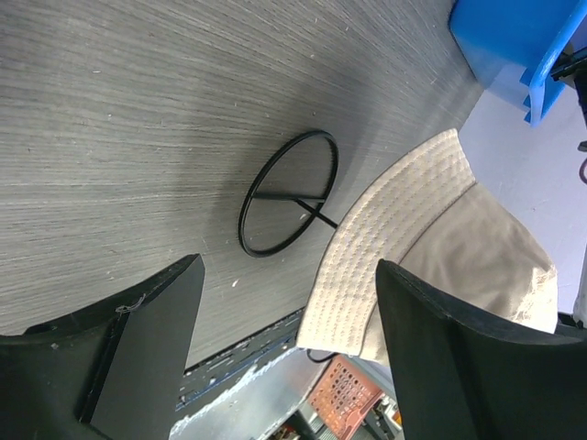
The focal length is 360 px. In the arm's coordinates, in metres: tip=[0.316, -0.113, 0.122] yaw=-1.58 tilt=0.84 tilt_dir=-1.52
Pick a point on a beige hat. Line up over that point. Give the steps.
Beige hat: at (425, 217)
Spot straight below the gripper: (137, 148)
Gap right in the image: about 0.124 m
Gap up in the image: about -0.060 m
Image right, in the arm's axes = (cos(yaw), sin(yaw)) = (cos(-1.58), sin(-1.58)) = (-0.009, -1.000)
Image up, in the arm's axes = (-sin(yaw), cos(yaw)) = (1.000, -0.009)
Move = gap right * image right + gap up * image up = 0.124 * (-0.009, -1.000) + (-0.060) * (1.000, -0.009) = (-0.061, -0.123) m
Target = tip + move = (0.316, -0.113) + (-0.061, -0.123) = (0.255, -0.236) m
Length of the move = sqrt((-0.061)^2 + (-0.123)^2) = 0.137 m
Already lined up (within 0.02 m)? 0.137 >= 0.02, so no
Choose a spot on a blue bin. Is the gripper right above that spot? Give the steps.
Blue bin: at (512, 40)
Spot straight below the gripper: (137, 148)
Gap right in the image: about 0.377 m
Gap up in the image: about -0.025 m (as if seen from straight overhead; perspective puts the point's pixel above the landing spot)
Image right, in the arm's axes = (cos(yaw), sin(yaw)) = (cos(-1.58), sin(-1.58)) = (-0.009, -1.000)
Image up, in the arm's axes = (-sin(yaw), cos(yaw)) = (1.000, -0.009)
Move = gap right * image right + gap up * image up = 0.377 * (-0.009, -1.000) + (-0.025) * (1.000, -0.009) = (-0.028, -0.377) m
Target = tip + move = (0.316, -0.113) + (-0.028, -0.377) = (0.288, -0.490) m
Length of the move = sqrt((-0.028)^2 + (-0.377)^2) = 0.378 m
Lined up (within 0.02 m)? 0.378 >= 0.02, so no
